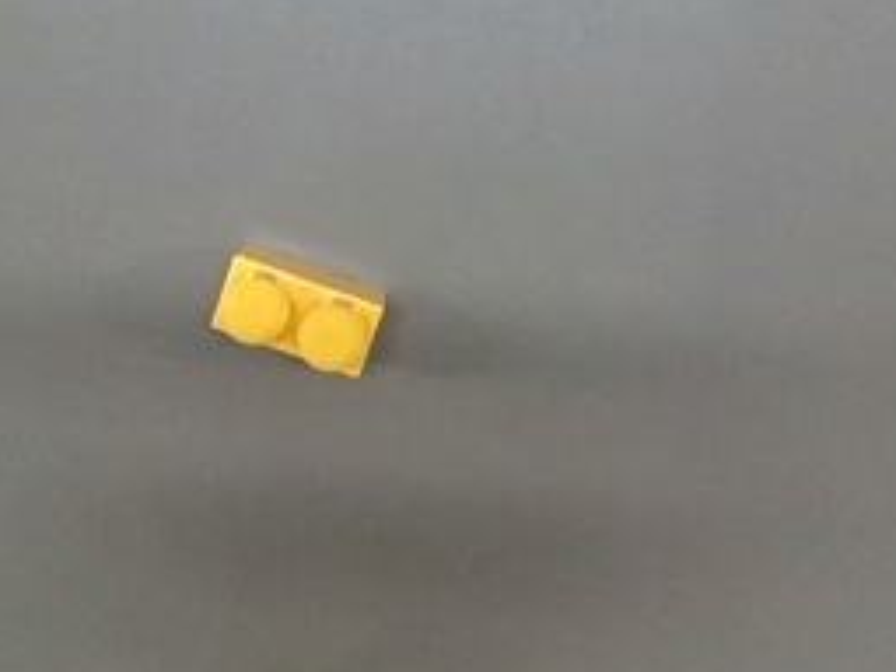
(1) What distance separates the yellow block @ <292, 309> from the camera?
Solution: roughly 530 millimetres
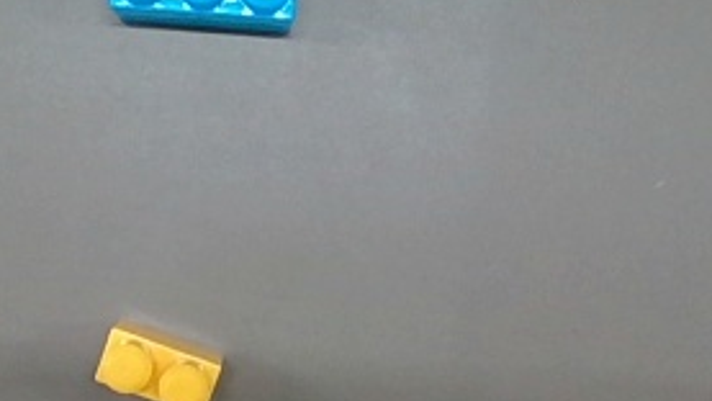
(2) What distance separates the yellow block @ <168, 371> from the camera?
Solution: roughly 526 millimetres
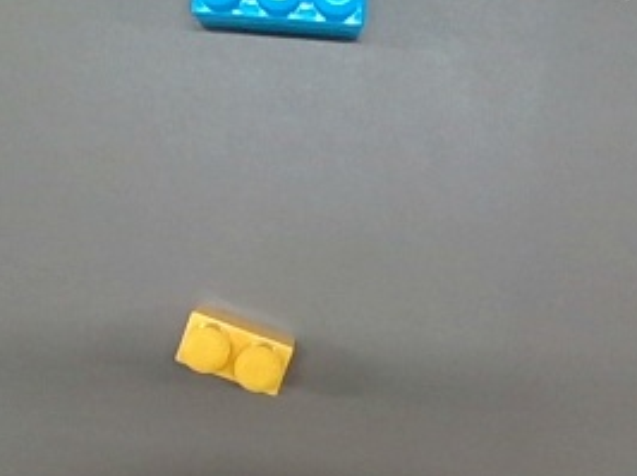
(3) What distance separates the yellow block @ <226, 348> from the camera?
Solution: roughly 527 millimetres
